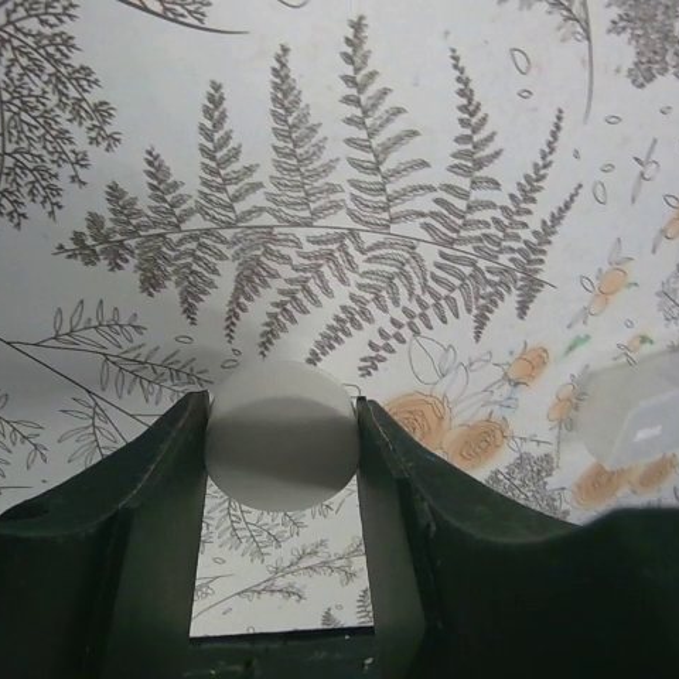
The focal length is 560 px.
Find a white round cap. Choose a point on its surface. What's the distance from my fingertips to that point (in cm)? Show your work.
Where the fingertips would meet: at (283, 411), depth: about 14.9 cm
White round cap: at (282, 439), depth: about 12.9 cm
Forward = object depth - fingertip depth = 12.9 - 14.9 = -2.0 cm
Right of the fingertips: about 0.0 cm
Down from the fingertips: about 0.4 cm
Distance = sqrt(forward^2 + right^2 + down^2) = sqrt((-2.0)^2 + 0.0^2 + 0.4^2) = 2.0 cm
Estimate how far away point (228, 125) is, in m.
0.130
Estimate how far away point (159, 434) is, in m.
0.113
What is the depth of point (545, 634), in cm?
4.7
